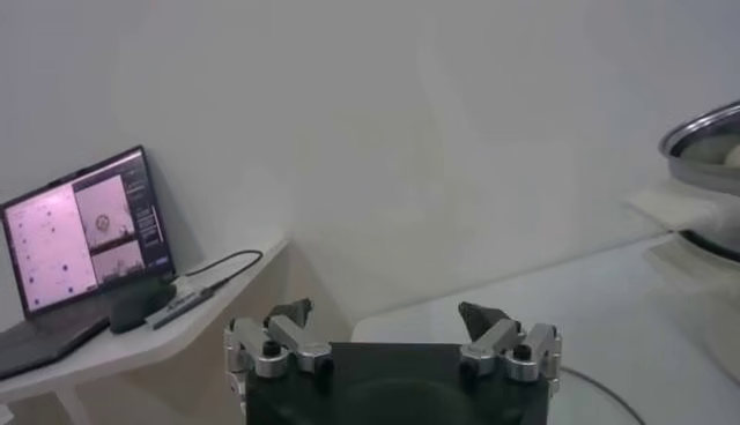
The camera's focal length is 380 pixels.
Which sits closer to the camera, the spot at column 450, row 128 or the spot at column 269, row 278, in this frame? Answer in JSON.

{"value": "spot at column 450, row 128"}

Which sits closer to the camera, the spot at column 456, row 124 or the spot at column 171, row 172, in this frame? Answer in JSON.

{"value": "spot at column 456, row 124"}

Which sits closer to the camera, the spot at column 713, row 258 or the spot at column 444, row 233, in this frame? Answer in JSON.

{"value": "spot at column 713, row 258"}

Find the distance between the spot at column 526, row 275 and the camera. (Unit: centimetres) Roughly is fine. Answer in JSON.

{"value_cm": 65}

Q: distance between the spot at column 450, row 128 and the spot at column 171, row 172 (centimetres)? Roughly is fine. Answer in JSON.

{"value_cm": 52}

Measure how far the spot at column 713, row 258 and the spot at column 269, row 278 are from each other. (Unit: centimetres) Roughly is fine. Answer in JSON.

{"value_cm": 66}

